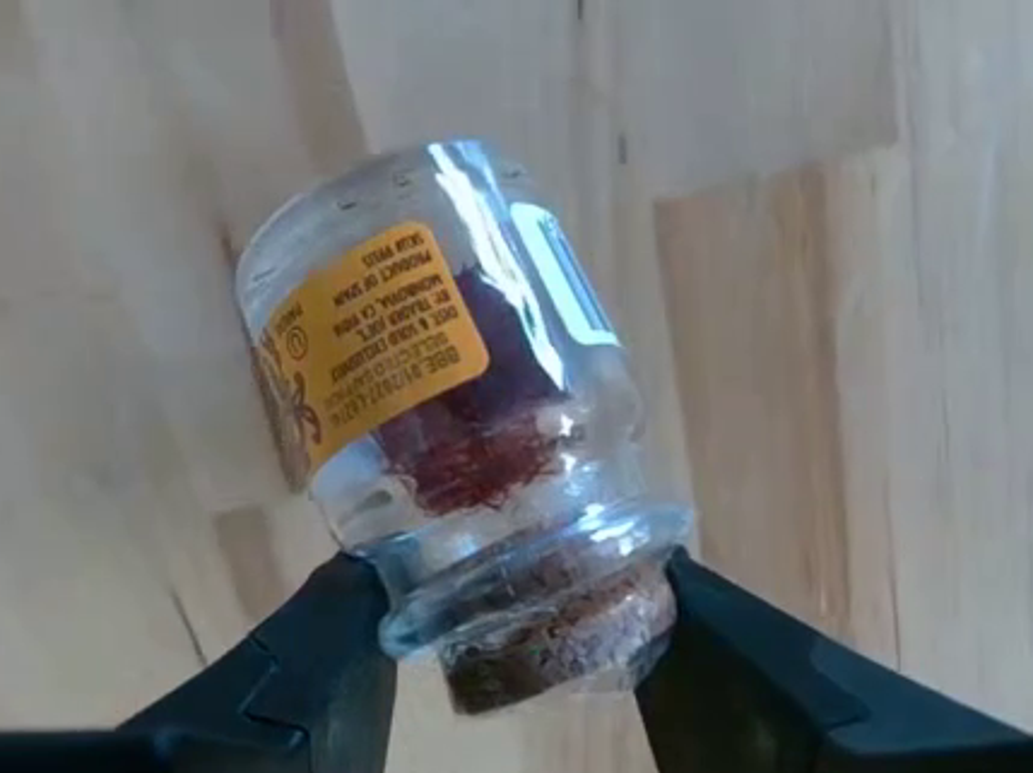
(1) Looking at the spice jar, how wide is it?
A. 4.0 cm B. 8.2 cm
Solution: A.
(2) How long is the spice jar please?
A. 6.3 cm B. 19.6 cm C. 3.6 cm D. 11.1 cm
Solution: A.
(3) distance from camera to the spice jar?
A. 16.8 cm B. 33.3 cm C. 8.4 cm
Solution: C.
